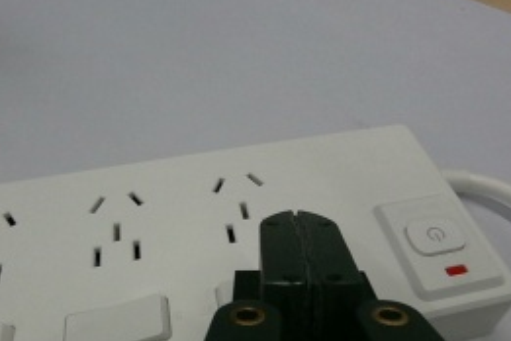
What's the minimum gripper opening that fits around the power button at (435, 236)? Close to 1.7 cm.
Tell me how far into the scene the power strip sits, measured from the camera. 13.0 cm or so.
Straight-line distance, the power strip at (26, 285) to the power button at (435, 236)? Straight line: 12.9 cm.
